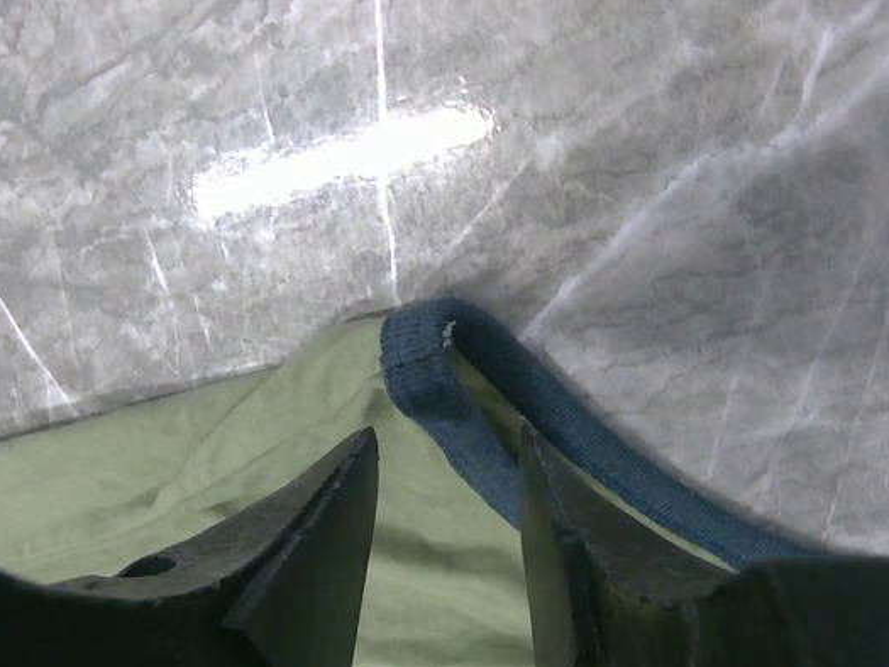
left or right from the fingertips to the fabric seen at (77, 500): Left.
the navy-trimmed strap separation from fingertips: 1.6 cm.
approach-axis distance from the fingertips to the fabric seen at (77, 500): 3.0 cm.
